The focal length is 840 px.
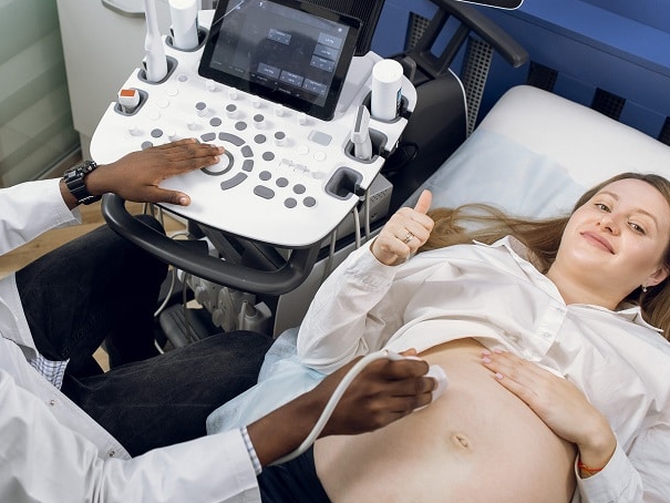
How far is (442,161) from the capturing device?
6.10ft

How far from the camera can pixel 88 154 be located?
255 cm

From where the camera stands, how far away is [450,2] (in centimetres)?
159

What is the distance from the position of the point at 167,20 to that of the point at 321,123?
659 millimetres

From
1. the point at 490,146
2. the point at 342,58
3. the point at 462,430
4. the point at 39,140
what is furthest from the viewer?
the point at 39,140

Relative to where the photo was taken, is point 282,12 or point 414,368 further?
point 282,12

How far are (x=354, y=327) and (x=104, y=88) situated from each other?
4.04 ft

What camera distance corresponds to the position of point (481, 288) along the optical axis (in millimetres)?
1432

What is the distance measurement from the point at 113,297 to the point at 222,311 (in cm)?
32

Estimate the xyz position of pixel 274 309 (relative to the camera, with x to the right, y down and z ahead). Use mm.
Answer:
(-122, 114, 1660)

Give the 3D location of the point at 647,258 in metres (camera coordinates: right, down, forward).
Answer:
(0.51, 0.01, 1.43)

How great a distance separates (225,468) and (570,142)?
101cm

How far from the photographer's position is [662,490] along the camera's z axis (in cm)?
128

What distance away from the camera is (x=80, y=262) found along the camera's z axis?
1415mm

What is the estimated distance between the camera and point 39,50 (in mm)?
2272

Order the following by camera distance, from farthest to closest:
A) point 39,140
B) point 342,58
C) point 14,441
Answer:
point 39,140
point 342,58
point 14,441

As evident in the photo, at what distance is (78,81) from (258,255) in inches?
43.3

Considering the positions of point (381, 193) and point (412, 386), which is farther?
point (381, 193)

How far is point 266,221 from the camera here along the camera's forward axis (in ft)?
4.36

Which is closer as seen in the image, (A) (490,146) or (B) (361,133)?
(B) (361,133)

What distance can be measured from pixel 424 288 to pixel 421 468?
34 cm

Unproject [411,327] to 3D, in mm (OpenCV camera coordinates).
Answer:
(122, 122, 1388)

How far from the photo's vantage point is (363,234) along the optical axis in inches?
63.9
